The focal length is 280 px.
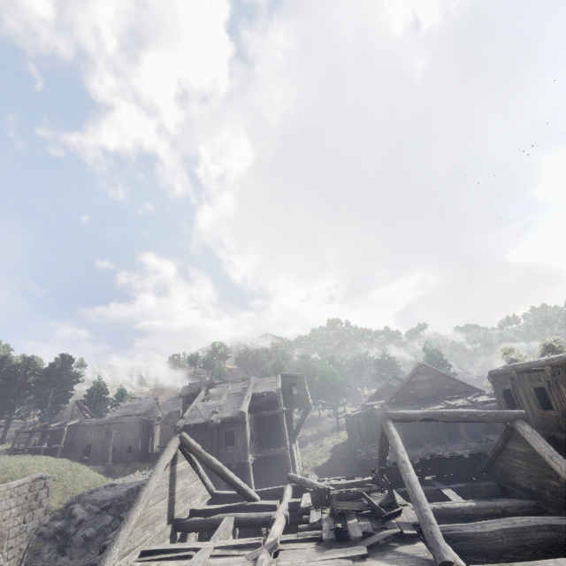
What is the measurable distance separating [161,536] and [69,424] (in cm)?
4152

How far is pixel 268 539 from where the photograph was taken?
8.97 meters

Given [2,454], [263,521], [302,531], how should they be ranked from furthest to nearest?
1. [2,454]
2. [263,521]
3. [302,531]

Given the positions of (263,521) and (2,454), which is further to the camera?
(2,454)

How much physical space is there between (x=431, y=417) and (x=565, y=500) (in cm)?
406

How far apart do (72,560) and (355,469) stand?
21.1 m

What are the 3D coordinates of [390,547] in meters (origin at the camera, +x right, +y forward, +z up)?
(3.04, 8.02, -7.50)

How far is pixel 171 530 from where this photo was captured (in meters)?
11.2

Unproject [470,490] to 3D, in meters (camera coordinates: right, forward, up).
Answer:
(7.86, 11.84, -8.68)

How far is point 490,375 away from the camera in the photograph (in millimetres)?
15953

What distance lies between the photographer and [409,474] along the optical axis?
9109mm

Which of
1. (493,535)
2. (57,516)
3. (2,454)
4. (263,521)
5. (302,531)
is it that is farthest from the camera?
(2,454)

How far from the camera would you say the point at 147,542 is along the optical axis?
985cm

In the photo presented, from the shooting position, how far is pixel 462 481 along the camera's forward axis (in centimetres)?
1393

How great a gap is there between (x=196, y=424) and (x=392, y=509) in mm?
15245

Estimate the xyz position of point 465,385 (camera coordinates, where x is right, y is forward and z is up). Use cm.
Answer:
(1573, 2438, -880)

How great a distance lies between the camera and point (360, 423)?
117 feet

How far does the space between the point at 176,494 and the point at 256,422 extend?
12.6 metres

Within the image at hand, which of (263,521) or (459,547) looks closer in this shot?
(459,547)

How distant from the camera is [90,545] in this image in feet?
58.6

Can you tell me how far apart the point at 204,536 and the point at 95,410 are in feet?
230

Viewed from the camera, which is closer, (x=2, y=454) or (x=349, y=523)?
(x=349, y=523)

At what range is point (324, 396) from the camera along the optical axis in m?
41.8
